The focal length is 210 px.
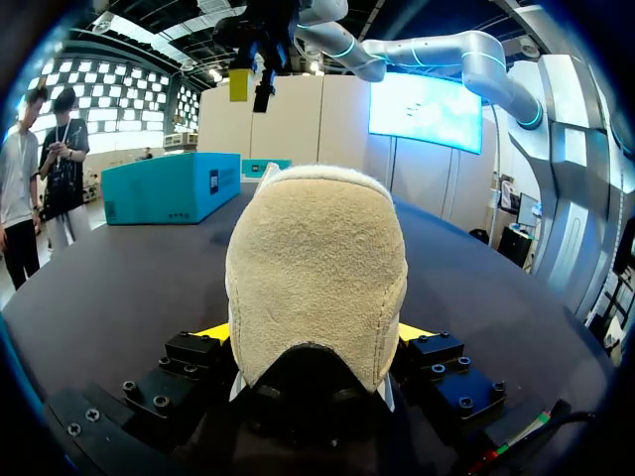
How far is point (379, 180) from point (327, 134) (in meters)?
0.745

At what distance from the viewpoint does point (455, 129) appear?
4.259 feet

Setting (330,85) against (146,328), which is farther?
(330,85)

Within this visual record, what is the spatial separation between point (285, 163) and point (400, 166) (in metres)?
1.235

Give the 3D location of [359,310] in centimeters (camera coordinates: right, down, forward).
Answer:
(1.2, 1.9, 5.5)

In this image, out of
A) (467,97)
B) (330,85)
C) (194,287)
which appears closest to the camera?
(194,287)

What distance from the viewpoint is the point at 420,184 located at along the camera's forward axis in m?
2.111

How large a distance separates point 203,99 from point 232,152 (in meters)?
0.891

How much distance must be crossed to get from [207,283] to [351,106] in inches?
88.59

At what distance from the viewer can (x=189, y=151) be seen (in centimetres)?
338.5

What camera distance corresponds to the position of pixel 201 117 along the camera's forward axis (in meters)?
2.034

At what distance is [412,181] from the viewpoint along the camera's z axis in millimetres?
2100

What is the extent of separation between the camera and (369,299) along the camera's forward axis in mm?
55

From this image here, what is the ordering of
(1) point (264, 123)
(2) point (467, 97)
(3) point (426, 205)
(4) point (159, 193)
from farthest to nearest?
(3) point (426, 205)
(1) point (264, 123)
(2) point (467, 97)
(4) point (159, 193)

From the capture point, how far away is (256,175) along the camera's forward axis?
64.49 inches

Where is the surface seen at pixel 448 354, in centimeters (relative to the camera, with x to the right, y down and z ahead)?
(5.2, 4.4, 6.1)

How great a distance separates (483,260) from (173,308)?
0.471 meters

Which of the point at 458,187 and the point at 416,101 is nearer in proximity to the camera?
the point at 416,101

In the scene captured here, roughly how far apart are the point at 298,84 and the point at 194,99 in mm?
5499

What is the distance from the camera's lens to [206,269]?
22.5 cm

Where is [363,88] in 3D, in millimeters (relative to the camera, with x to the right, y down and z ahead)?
(505, -1620, 1727)

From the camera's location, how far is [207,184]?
15.68 inches

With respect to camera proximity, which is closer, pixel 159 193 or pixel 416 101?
pixel 159 193
